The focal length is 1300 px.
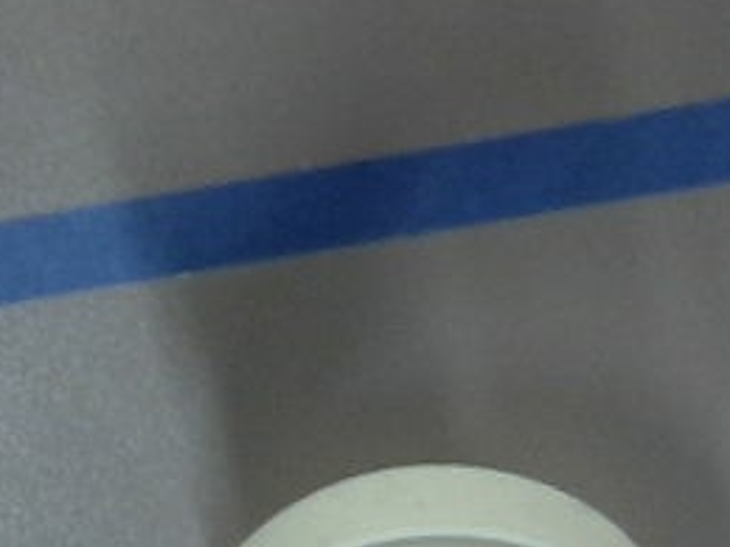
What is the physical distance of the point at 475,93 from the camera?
145mm

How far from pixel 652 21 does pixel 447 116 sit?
25 millimetres

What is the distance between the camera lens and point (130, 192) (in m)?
0.150

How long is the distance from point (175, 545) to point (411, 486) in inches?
1.25

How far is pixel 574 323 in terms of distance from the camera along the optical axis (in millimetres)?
156

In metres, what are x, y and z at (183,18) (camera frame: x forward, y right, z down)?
(0.143, -0.020, -0.028)

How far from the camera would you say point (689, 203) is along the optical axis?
0.150 metres

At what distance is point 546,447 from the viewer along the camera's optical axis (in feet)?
0.531

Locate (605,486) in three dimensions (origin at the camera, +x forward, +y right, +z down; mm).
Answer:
(164, 30, 27)

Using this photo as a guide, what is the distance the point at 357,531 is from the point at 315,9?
6.1 centimetres

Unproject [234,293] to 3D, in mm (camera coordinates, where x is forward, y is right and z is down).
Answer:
(154, -15, 2)

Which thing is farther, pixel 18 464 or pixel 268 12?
pixel 18 464

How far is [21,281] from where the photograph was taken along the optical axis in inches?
6.06

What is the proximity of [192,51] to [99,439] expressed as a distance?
0.050 m

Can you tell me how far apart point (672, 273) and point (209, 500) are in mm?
64

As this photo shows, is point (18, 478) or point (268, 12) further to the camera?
point (18, 478)

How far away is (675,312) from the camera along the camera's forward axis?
0.155m

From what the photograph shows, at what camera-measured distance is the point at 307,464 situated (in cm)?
16.3

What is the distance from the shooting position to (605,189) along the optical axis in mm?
149

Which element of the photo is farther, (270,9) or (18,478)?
(18,478)

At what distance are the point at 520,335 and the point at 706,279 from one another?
0.023 m
